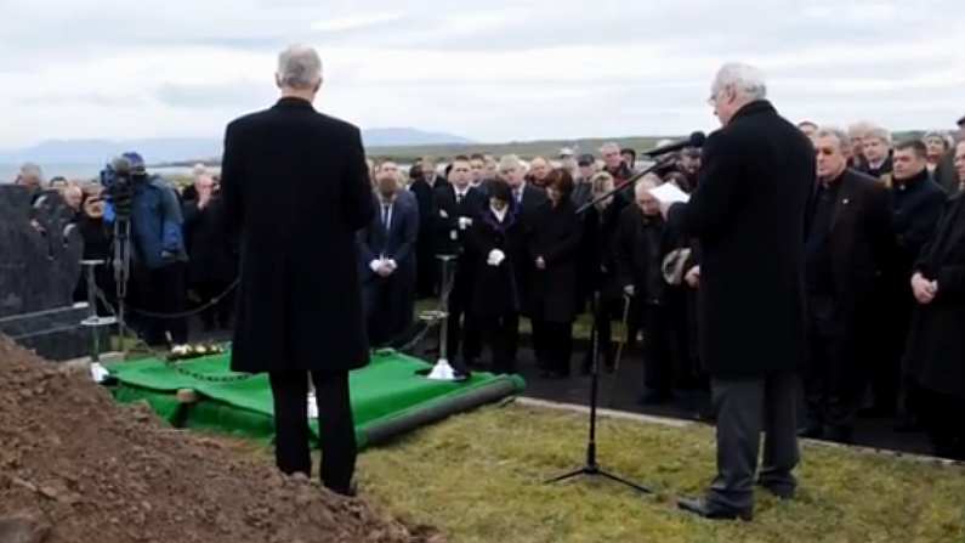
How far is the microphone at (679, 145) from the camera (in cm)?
606.2
